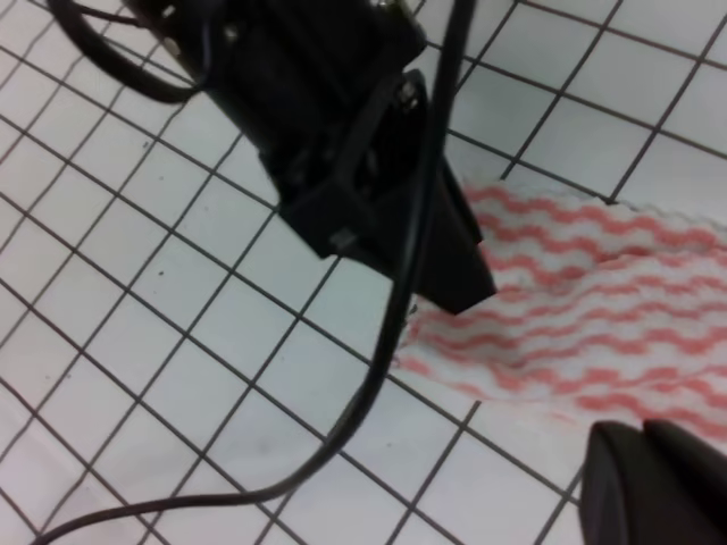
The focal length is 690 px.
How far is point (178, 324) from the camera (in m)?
0.35
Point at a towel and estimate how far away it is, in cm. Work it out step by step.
Position in the image: (602, 326)
Endpoints: (558, 413), (598, 200)
Size in pixels = √((598 − 558)² + (413 − 200)²) = 217 px
True size ≈ 9.3 cm
Distance = focal length × true size ÷ size in pixels = 690 × 9.3 ÷ 217 = 29.6 cm
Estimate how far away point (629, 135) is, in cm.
31.2
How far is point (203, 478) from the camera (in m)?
0.32
